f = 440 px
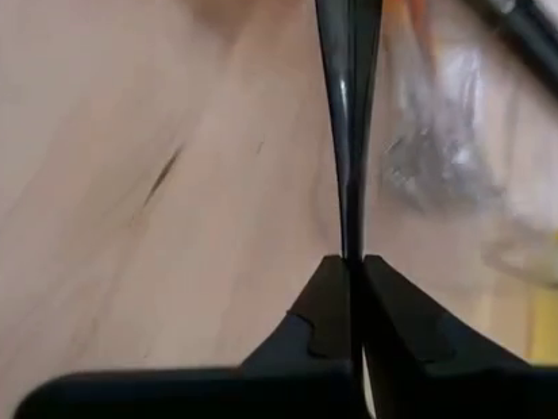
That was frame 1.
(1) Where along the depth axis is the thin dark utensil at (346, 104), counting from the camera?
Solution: 0.108 meters
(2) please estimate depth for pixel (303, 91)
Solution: 0.253 meters
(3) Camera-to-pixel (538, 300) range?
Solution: 0.327 meters
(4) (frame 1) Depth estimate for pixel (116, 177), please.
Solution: 0.185 meters
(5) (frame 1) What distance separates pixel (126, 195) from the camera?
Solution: 0.185 meters
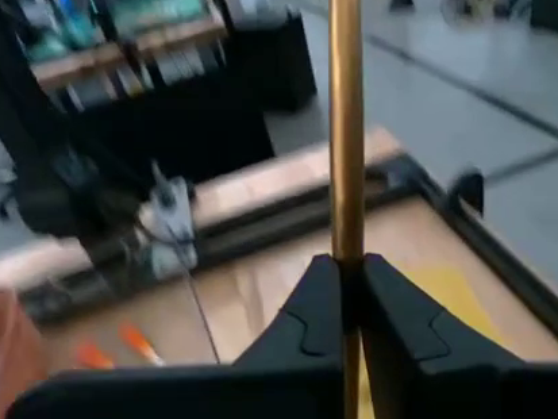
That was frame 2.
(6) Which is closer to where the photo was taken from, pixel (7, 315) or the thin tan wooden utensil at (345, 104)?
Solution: The thin tan wooden utensil at (345, 104)
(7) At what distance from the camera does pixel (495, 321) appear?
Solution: 0.368 meters
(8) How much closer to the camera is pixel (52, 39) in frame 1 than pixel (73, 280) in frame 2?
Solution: 0.355 meters
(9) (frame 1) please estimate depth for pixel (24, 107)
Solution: 0.173 meters
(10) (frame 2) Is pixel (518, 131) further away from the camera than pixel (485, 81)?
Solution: No
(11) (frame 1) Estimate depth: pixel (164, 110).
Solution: 0.204 meters
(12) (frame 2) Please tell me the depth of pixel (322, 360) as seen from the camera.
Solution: 0.059 meters
